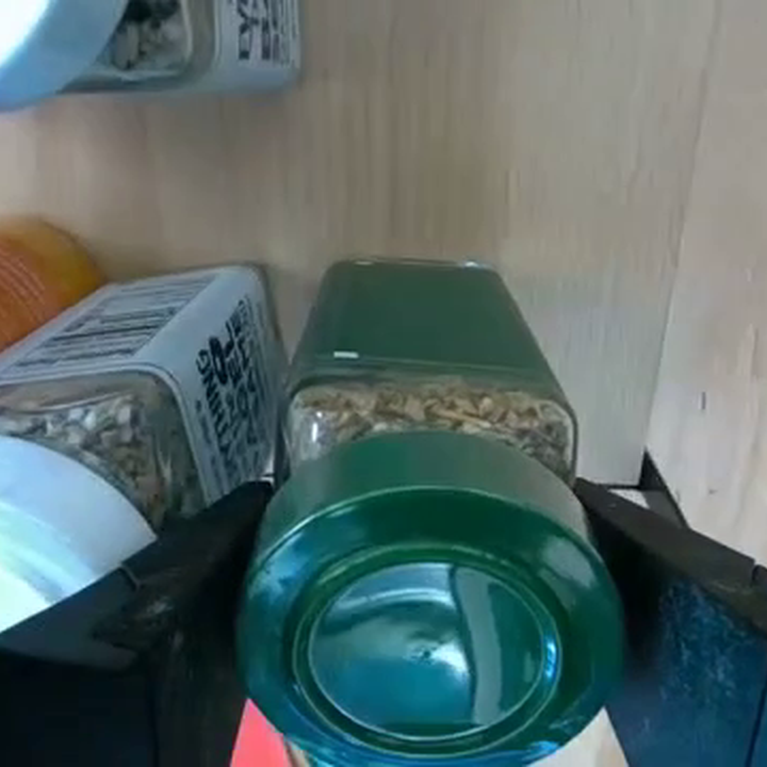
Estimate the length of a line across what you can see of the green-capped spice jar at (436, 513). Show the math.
Real size ≈ 3.4 cm
Edge pixels: (269, 513), (582, 513)
Apparent size = 582 − 269 = 313 px
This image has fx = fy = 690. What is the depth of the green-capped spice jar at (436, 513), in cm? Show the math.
Depth = focal length × real size ÷ apparent size = 690 × 3.4 ÷ 313 = 7.5 cm
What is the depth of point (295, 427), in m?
0.094
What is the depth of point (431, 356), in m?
0.103
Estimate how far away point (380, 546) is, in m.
0.070
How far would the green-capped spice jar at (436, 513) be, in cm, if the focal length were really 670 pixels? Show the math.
Depth = focal length × real size ÷ apparent size = 670 × 3.4 ÷ 313 = 7.3 cm
